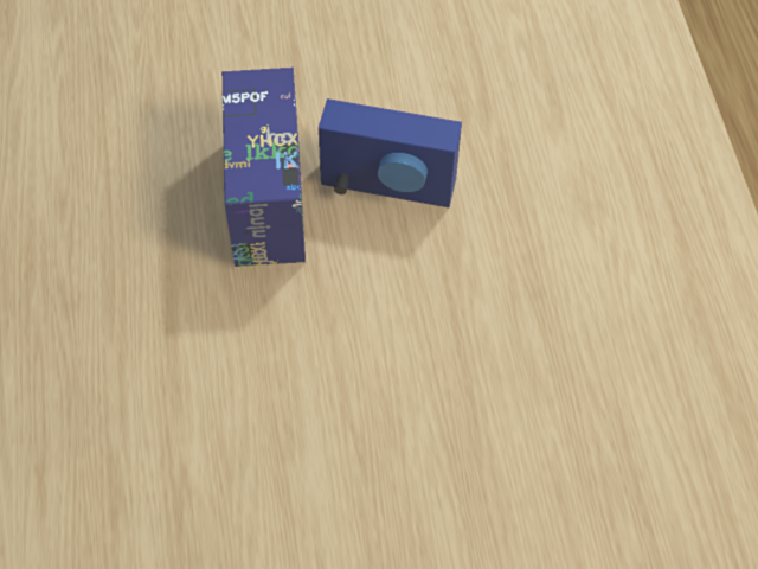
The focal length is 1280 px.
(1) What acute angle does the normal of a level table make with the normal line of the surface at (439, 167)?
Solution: 90°
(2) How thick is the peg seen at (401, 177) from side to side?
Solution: 2.7 centimeters
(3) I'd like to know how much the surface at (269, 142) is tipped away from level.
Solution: 0°
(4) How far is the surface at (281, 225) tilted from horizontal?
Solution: 90°
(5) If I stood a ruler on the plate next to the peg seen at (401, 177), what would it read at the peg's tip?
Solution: 0.7 centimeters
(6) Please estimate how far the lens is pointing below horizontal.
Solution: 59°
